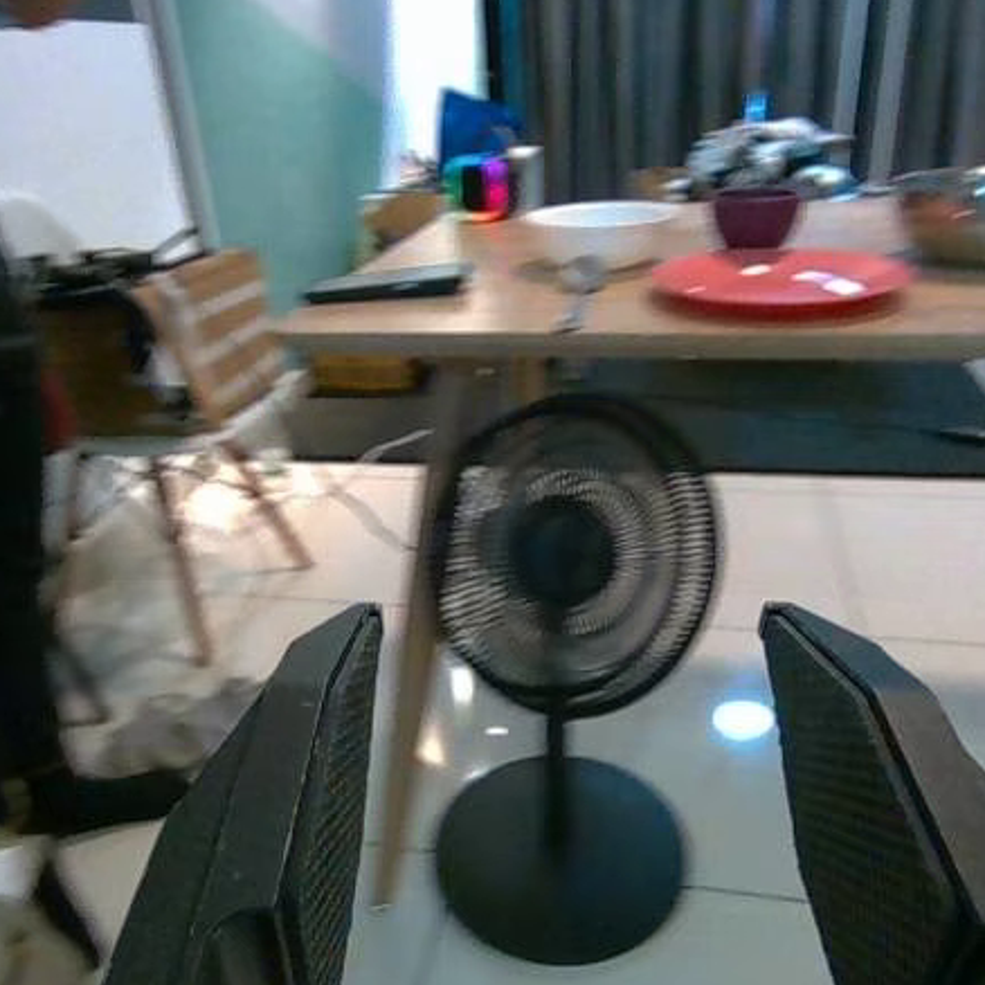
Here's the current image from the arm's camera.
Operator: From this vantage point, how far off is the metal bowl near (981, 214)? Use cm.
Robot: 77.7 cm or so.
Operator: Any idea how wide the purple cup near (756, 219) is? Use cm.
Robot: Maybe 7.5 cm.
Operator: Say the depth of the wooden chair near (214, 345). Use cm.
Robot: 136.5 cm from the camera.
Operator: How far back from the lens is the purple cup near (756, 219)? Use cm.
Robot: That's 83.2 cm.
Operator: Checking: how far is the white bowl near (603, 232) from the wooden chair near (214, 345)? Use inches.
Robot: Roughly 28.9 in in a straight line.
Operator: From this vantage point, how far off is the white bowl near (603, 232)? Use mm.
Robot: Roughly 834 mm.
